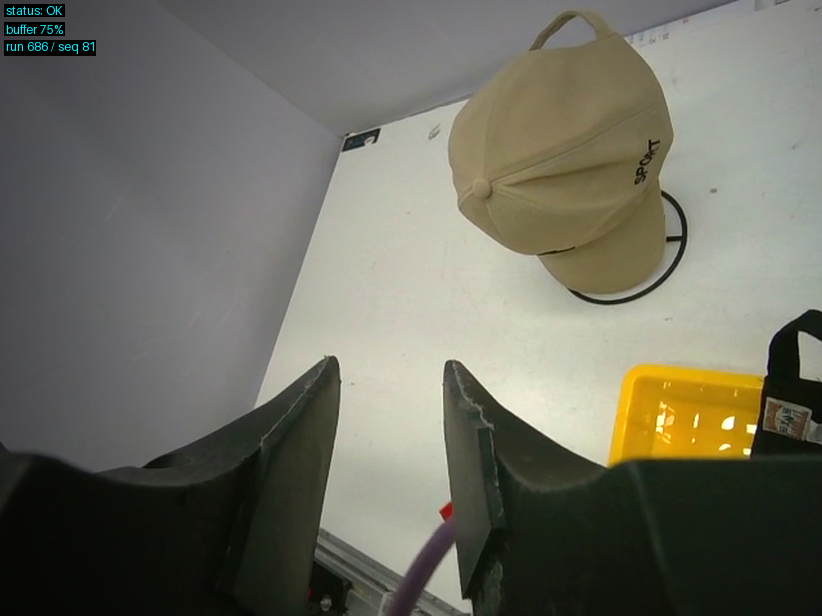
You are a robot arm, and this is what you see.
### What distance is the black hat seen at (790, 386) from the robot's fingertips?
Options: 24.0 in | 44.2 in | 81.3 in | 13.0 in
13.0 in

